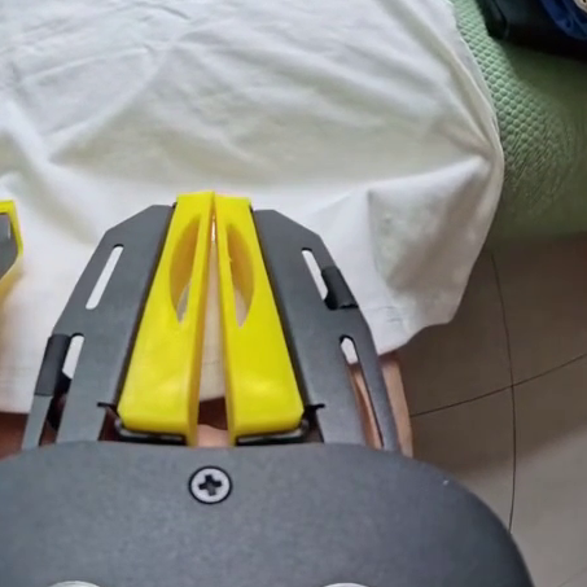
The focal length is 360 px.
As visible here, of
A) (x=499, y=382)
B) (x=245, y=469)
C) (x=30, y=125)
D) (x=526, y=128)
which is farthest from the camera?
(x=499, y=382)

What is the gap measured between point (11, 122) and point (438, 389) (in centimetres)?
88.1

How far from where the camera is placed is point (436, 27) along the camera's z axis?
244 millimetres

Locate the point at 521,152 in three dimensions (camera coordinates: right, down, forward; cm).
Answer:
(20.1, -10.8, 26.8)

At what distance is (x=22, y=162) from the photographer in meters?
0.217

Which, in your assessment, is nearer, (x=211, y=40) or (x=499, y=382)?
(x=211, y=40)

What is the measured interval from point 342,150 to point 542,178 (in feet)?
0.644

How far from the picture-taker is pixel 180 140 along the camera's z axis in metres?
0.231

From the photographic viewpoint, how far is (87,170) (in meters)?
0.223

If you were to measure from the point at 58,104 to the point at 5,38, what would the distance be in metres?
0.131

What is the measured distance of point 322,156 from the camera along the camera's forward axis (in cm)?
24.4

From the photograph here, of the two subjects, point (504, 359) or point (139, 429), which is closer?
point (139, 429)

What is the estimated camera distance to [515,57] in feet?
0.836

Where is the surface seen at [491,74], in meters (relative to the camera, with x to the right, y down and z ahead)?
(0.179, -0.172, 0.252)

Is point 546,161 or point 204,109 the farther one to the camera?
point 546,161

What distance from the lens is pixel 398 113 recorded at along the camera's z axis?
0.806ft

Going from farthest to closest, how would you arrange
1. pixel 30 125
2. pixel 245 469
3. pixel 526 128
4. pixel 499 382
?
pixel 499 382, pixel 526 128, pixel 30 125, pixel 245 469

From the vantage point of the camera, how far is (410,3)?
9.79 inches

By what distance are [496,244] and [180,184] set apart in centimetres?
29.3

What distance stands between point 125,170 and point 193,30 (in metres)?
0.133

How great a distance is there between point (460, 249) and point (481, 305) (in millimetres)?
618

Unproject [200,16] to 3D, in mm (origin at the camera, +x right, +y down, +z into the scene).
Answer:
(-71, -228, 234)

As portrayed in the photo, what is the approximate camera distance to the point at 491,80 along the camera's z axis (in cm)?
25.2
